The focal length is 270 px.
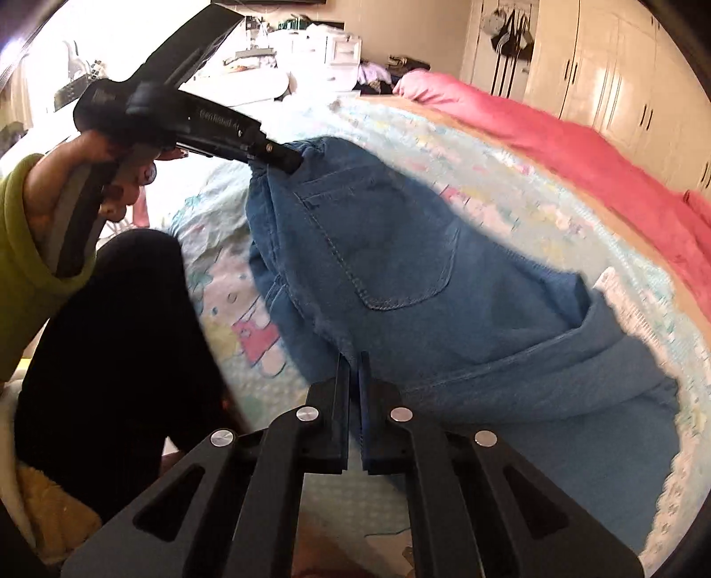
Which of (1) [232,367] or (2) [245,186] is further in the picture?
(2) [245,186]

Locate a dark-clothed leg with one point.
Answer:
(111, 334)

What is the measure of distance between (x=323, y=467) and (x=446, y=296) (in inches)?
4.96

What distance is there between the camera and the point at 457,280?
0.167 meters

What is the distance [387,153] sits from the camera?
37.8 centimetres

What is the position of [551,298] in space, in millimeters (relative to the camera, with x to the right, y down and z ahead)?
(151, 4, 167)

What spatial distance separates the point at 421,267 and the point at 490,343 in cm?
6.5

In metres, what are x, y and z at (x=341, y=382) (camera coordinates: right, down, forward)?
(-0.004, 0.032, 0.095)

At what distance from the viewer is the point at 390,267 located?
167 mm

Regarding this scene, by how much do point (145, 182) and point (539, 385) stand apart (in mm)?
278

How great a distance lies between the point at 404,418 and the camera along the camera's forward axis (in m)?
0.072

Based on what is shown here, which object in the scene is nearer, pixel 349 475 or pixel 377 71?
pixel 349 475

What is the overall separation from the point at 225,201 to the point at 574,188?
2.351ft

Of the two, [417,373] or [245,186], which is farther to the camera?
[245,186]

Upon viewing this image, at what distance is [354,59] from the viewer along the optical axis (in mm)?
1249

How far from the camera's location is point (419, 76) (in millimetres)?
717

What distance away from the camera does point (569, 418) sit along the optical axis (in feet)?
0.386

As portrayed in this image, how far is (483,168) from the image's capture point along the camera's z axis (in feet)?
1.294
